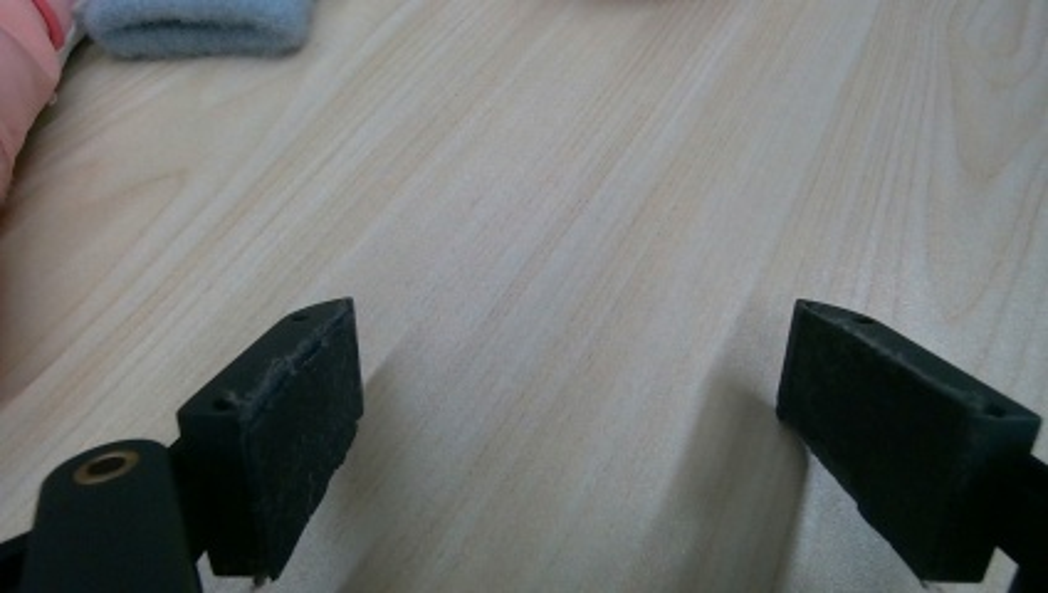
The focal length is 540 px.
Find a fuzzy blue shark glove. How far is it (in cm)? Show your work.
Location: (152, 30)
Edges: (87, 29), (307, 29)
Apparent size = 307 - 87 = 220 px
True size ≈ 5.5 cm
Distance from the camera = focal length × true size / apparent size = 540 × 5.5 / 220 = 13.5 cm
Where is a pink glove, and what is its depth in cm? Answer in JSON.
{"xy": [28, 28], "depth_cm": 12.5}
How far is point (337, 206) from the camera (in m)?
0.125
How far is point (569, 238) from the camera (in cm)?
12.2
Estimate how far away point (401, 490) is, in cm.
9.6
